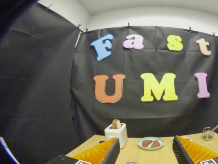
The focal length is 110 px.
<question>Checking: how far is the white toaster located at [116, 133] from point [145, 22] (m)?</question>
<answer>About 1.435 meters</answer>
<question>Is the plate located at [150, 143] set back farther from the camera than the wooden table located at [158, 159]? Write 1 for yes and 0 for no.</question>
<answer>1</answer>
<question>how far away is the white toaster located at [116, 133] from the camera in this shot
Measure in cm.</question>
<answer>About 61.3 centimeters</answer>
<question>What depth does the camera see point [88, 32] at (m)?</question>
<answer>About 1.301 meters</answer>
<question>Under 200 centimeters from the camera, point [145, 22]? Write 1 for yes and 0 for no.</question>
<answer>1</answer>
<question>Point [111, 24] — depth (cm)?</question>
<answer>About 130.0 centimeters</answer>
